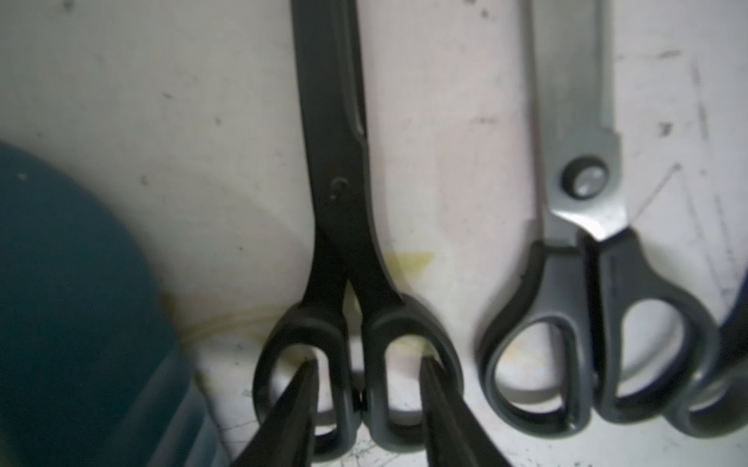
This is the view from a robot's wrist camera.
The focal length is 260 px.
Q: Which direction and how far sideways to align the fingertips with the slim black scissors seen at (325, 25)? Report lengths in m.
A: left by 0.009
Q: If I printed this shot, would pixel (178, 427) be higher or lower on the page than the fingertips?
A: lower
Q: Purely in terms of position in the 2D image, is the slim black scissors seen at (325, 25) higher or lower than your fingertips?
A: higher
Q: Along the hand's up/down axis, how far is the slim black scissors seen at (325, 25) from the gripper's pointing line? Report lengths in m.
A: up by 0.098
